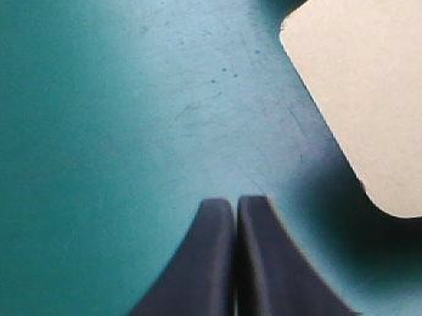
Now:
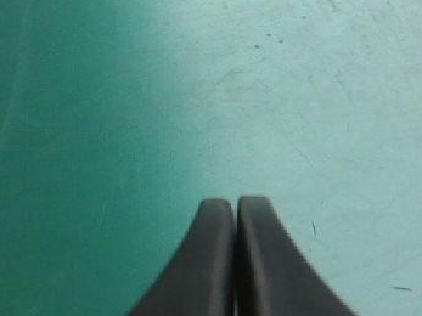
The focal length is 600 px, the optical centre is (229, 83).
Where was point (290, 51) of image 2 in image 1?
[244, 85]
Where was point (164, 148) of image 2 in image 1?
[125, 186]
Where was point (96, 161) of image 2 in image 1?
[58, 201]
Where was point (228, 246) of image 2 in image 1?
on the gripper
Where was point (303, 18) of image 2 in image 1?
[256, 52]
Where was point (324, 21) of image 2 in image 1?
[276, 54]
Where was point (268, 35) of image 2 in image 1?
[223, 70]
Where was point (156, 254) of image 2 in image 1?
[118, 291]
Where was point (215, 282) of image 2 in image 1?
on the gripper
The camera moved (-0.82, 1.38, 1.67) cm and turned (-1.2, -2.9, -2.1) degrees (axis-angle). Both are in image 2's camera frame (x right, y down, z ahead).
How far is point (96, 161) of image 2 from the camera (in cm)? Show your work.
In image 1: (58, 201)
Lens distortion: small
Corrected for the turn = (58, 201) rotated by (1.2, 2.9, 2.1) degrees = (87, 181)
Shift in y = 181 - 161 = 20 px
Pixels from centre = 181 - 83 = 98 px
Depth = (focal length * move down - pixels from centre * move ahead) / shift = (600 * 1.38 - 98 * 1.67) / 20 = (828 - 163.66) / 20 = 664.34 / 20 = 33.2 cm
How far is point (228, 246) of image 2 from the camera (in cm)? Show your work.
In image 1: it moves with the camera, so can't triangulate
Depth by eye: about 9.5 cm
